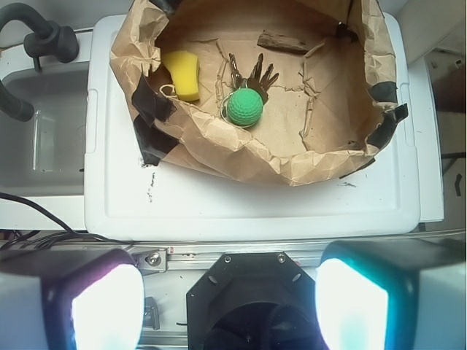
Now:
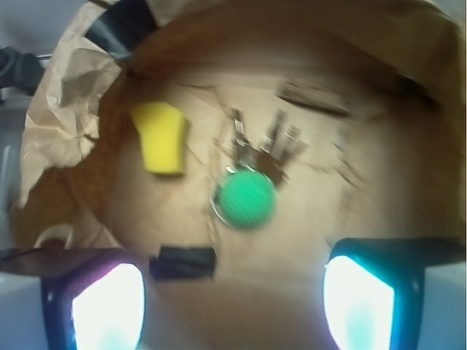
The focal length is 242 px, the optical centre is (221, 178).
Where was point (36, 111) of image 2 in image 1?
[120, 46]
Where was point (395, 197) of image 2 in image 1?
[340, 102]
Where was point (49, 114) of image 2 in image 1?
[131, 46]
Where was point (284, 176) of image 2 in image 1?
[268, 96]
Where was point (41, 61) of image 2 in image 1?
[77, 34]
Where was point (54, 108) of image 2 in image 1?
[135, 42]
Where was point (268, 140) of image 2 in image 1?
[255, 73]
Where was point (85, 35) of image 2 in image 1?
[149, 0]
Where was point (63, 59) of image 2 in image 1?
[138, 13]
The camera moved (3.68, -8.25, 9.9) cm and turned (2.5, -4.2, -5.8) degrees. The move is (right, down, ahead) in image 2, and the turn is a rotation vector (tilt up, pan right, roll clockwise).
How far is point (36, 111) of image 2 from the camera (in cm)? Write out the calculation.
Match in image 1: (120, 46)
Lens distortion: too large to triangulate
Estimated depth ≈ 12.4 cm
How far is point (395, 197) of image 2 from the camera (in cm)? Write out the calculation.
Match in image 1: (340, 102)
Lens distortion: too large to triangulate
Estimated depth ≈ 18.8 cm
